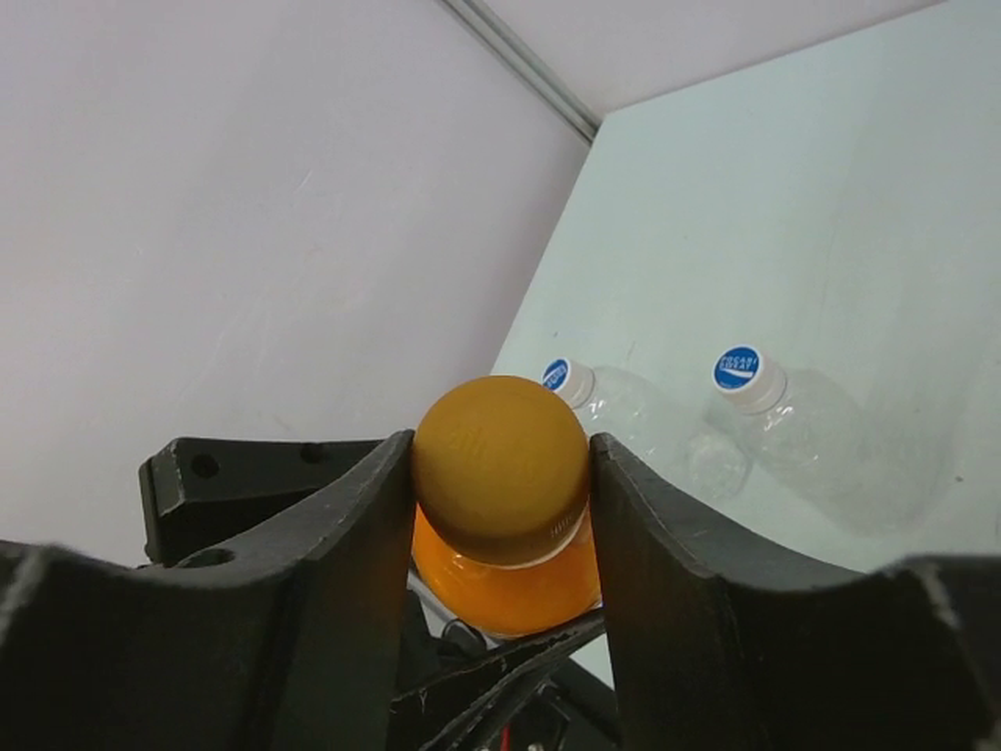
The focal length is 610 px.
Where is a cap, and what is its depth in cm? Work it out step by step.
Pixel: (748, 376)
Edge pixels: (724, 353), (775, 404)
Size in the image = √((775 − 724)² + (404 − 353)²) = 72 px
True size ≈ 3.6 cm
Distance from the camera = focal length × true size / size in the image = 610 × 3.6 / 72 = 30.5 cm
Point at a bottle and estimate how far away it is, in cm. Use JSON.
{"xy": [696, 457], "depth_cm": 49.2}
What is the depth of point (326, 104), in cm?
75.0
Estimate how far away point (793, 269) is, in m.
0.566
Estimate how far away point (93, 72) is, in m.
0.617
